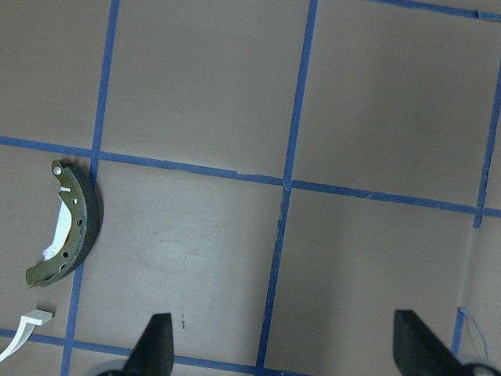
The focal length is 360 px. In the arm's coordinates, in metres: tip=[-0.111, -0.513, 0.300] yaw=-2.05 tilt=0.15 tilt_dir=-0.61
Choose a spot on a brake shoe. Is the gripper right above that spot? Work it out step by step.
Brake shoe: at (66, 228)
Spot straight below the gripper: (260, 243)
Gap right in the picture: about -0.235 m
Gap up in the picture: about 0.025 m
Picture right, in the arm's axes = (cos(yaw), sin(yaw)) = (cos(-2.05), sin(-2.05)) = (-0.461, -0.887)
Picture up, in the arm's axes = (-sin(yaw), cos(yaw)) = (0.887, -0.461)
Move = gap right * picture right + gap up * picture up = -0.235 * (-0.461, -0.887) + 0.025 * (0.887, -0.461) = (0.131, 0.197) m
Target = tip + move = (-0.111, -0.513) + (0.131, 0.197) = (0.020, -0.316) m
Distance to move = sqrt(0.131^2 + 0.197^2) = 0.237 m
Lined up (within 0.02 m)? 0.237 >= 0.02, so no
